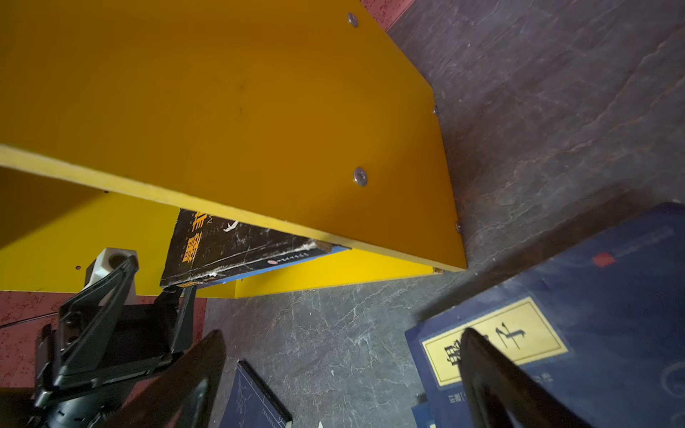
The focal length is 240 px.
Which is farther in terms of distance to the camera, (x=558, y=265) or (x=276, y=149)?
(x=558, y=265)

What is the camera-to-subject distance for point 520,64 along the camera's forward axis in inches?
8.66

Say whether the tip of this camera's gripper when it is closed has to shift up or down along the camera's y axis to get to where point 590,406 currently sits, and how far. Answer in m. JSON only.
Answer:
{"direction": "down", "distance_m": 0.047}

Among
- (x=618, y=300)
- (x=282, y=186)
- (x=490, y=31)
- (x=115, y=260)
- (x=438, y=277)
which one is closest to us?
(x=282, y=186)

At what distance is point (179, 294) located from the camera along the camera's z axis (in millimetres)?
263

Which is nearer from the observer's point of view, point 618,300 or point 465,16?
point 618,300

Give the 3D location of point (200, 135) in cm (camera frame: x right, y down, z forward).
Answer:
(-4.6, -2.3, 8.1)

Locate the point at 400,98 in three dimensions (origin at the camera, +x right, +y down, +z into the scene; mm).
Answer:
(54, -89, 210)

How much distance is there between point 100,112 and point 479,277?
0.799 ft

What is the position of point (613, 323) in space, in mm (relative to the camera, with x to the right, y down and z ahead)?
(142, 56, 124)

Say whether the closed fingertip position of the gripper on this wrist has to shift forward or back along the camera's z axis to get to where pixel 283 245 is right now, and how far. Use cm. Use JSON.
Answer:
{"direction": "forward", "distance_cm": 4.2}

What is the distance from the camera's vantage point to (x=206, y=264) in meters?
0.199

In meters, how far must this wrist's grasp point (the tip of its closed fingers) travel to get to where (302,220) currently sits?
0.048

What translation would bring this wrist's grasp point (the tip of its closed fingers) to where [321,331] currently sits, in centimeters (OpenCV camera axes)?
(-2.2, 10.7, 23.3)

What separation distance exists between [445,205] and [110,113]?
0.219 meters

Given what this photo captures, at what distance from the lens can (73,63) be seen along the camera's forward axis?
0.063m

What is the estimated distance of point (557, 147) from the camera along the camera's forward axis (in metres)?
0.186

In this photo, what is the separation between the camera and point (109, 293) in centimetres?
20.7

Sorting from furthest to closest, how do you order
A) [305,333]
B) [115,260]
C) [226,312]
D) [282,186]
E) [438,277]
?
[226,312] > [305,333] > [115,260] > [438,277] > [282,186]

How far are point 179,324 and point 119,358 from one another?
0.150ft

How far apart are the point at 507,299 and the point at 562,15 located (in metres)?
0.228

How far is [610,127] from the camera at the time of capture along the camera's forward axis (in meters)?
0.166

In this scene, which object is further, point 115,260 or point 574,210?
point 115,260

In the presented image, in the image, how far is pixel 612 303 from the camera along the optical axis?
12.6 cm

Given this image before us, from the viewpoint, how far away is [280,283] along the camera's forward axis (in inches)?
16.23

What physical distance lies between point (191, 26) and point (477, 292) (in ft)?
0.798

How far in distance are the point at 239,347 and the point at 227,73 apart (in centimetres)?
53.0
